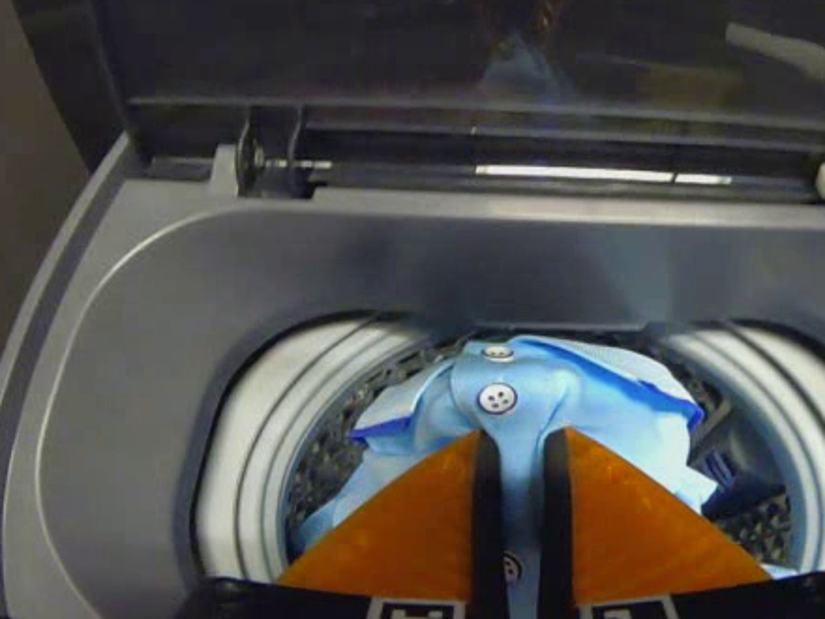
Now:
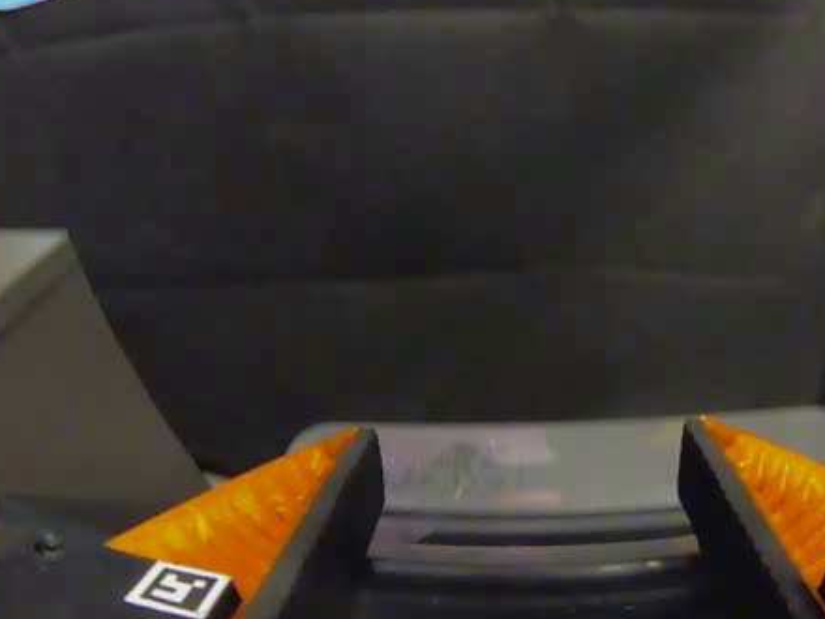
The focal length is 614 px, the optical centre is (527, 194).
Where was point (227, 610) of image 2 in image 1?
on the gripper
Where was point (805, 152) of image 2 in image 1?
out of view
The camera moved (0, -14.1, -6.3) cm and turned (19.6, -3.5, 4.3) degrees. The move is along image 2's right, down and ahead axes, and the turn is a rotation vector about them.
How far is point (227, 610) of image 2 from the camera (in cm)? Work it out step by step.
In image 1: it moves with the camera, so can't triangulate
Estimated depth ≈ 6.3 cm
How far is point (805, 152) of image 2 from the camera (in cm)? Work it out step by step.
In image 1: out of view, so can't triangulate
Estimated depth ≈ 67.1 cm
